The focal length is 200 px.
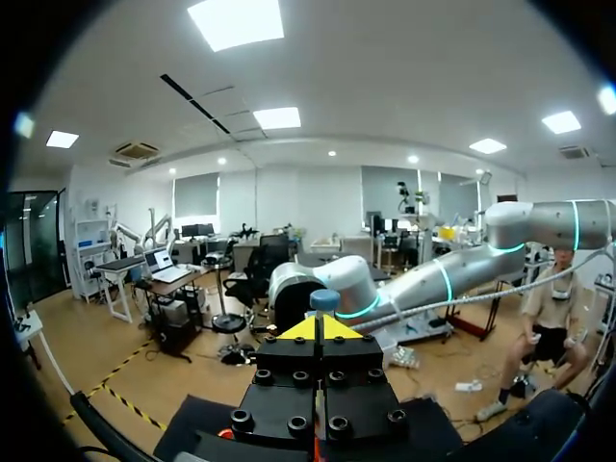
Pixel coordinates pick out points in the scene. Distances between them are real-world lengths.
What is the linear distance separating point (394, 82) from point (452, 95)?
738 mm

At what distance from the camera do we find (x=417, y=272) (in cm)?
38.5

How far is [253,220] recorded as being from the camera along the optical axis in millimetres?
4893

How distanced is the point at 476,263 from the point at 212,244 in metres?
5.10

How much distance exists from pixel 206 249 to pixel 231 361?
375.7 centimetres

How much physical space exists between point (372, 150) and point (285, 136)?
5.560 feet

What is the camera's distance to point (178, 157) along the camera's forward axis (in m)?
3.06

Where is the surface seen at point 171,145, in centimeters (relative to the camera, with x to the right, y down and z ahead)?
(-260.7, -169.4, 265.4)

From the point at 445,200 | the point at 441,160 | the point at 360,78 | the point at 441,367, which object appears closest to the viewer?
the point at 441,367

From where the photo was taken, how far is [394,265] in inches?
174.56

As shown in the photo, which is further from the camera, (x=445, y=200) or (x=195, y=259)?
(x=445, y=200)

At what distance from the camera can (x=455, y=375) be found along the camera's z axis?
1097 millimetres

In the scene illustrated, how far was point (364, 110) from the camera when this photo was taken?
7.355 feet

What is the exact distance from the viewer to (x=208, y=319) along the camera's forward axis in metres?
2.18

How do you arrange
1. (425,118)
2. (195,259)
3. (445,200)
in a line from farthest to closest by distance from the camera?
(445,200) → (195,259) → (425,118)

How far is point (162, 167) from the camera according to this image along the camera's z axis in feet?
11.07

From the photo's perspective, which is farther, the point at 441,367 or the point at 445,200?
the point at 445,200

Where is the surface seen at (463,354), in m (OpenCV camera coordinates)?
(1.354, 1.063, 1.325)

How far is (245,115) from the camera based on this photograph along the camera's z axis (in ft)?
7.31

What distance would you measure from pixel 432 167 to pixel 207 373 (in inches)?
231.02

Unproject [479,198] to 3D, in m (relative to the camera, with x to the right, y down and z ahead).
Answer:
(5.079, -1.324, 4.854)

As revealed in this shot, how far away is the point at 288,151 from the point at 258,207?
1725 mm

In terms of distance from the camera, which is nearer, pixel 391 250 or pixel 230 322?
pixel 230 322
